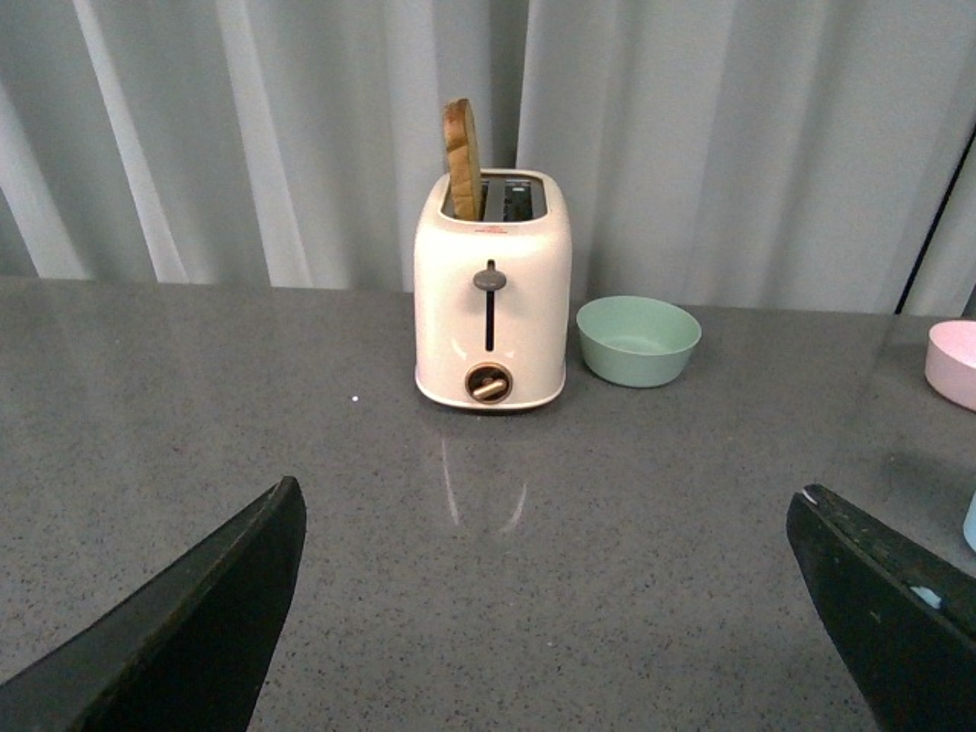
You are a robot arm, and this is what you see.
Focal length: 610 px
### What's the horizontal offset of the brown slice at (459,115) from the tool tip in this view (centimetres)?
Best guess: 3.0 cm left.

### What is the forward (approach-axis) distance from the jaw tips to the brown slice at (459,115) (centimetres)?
Roughly 44.8 cm.

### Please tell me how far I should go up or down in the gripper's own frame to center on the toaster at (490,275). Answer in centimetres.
Go 8.9 cm down.

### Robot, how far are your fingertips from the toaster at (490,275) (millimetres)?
Something like 353 mm.

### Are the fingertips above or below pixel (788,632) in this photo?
In the photo, the fingertips are above pixel (788,632).

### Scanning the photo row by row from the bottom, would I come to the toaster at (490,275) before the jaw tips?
No.

